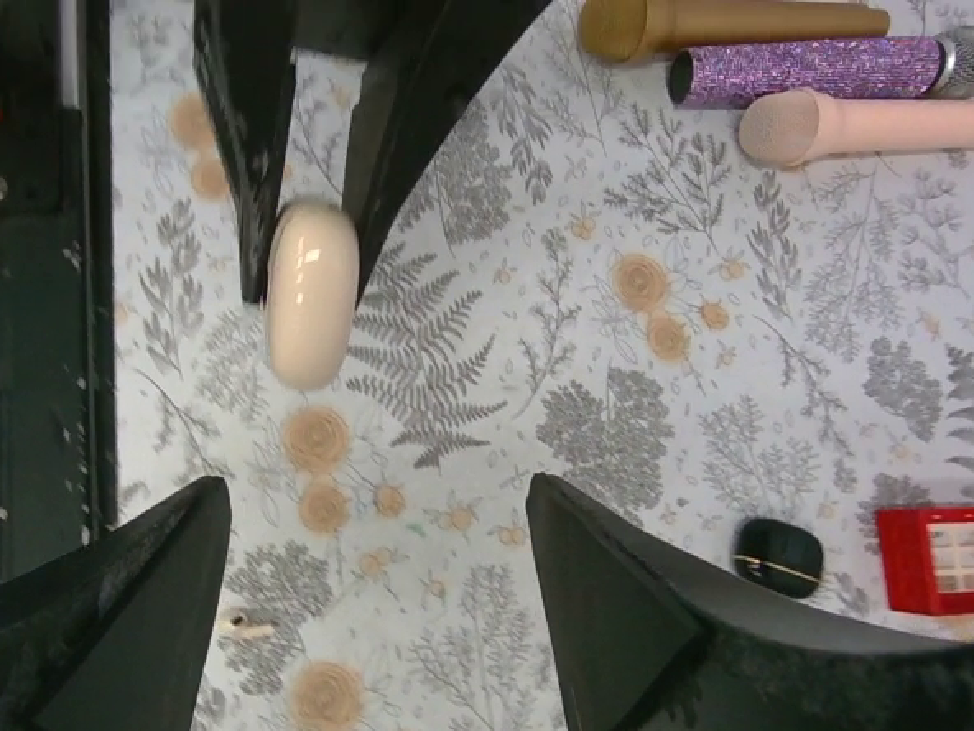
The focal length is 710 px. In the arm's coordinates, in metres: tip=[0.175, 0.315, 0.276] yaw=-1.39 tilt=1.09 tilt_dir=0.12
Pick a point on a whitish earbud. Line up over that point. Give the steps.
Whitish earbud: pixel (247, 626)
Where the gripper would land: (327, 532)
Error right in the image ≈ -0.044 m
Error up in the image ≈ -0.053 m
Image right, in the arm's axes = (cos(yaw), sin(yaw)) = (cos(-1.39), sin(-1.39)) = (0.180, -0.984)
Image up, in the arm's axes = (-sin(yaw), cos(yaw)) = (0.984, 0.180)
Move = error right × image right + error up × image up = -0.044 × (0.180, -0.984) + (-0.053) × (0.984, 0.180) = (-0.060, 0.034) m
Goal = tip + move = (0.175, 0.315) + (-0.060, 0.034) = (0.115, 0.349) m
Distance to move = √((-0.060)² + 0.034²) = 0.069 m
Lined up to begin with (within 0.02 m)? 0.069 ≥ 0.02, so no
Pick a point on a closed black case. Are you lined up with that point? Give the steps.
Closed black case: pixel (777, 555)
Where the gripper would land: (327, 532)
Error right in the image ≈ 0.269 m
Error up in the image ≈ -0.015 m
Image right, in the arm's axes = (cos(yaw), sin(yaw)) = (cos(-1.39), sin(-1.39)) = (0.180, -0.984)
Image up, in the arm's axes = (-sin(yaw), cos(yaw)) = (0.984, 0.180)
Move = error right × image right + error up × image up = 0.269 × (0.180, -0.984) + (-0.015) × (0.984, 0.180) = (0.034, -0.267) m
Goal = tip + move = (0.175, 0.315) + (0.034, -0.267) = (0.209, 0.048) m
Distance to move = √(0.034² + (-0.267)²) = 0.269 m
Lined up (within 0.02 m)? 0.269 ≥ 0.02, so no
